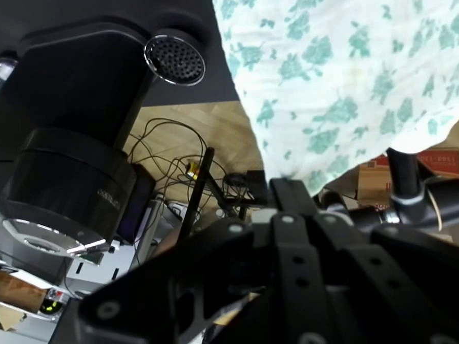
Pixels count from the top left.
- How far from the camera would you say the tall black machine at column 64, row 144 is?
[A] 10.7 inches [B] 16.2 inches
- B
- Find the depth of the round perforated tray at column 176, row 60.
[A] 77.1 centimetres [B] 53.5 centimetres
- B
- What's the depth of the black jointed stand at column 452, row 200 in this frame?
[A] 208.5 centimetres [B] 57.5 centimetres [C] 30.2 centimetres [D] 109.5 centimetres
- C
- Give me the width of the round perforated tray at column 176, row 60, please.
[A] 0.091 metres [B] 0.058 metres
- A
